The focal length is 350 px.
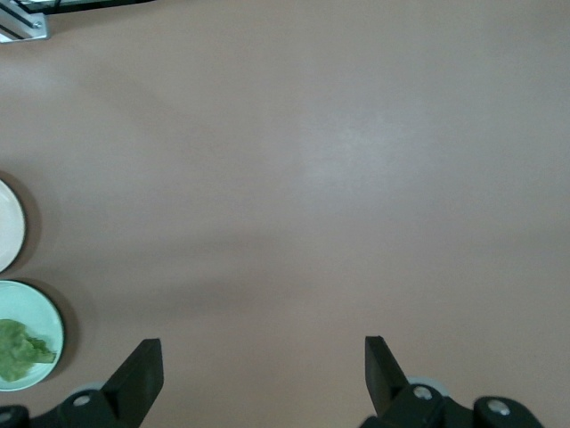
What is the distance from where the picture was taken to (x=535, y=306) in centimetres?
61.9

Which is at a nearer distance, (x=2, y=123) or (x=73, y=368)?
(x=2, y=123)

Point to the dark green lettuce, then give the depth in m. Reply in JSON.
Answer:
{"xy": [19, 351], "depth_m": 0.591}

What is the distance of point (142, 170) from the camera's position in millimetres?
597

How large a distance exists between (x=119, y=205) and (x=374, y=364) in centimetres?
57.9

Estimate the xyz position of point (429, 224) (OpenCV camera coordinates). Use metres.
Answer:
(0.251, 0.016, 0.606)

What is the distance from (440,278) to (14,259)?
29.34 inches

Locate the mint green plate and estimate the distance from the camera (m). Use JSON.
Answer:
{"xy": [43, 311], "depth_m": 0.600}

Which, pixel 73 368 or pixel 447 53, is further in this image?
pixel 73 368

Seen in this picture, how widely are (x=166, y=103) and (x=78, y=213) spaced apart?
0.811 feet

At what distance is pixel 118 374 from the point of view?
0.386 ft

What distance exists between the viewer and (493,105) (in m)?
0.59

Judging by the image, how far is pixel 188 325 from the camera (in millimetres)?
621

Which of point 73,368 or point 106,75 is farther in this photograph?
point 73,368

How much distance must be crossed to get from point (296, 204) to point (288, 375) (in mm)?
314

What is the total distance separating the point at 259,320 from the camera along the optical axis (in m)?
0.62

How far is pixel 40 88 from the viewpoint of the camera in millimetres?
584

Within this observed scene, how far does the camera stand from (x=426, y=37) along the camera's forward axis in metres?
0.58

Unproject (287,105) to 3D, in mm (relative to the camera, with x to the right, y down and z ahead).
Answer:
(0, -187, 588)
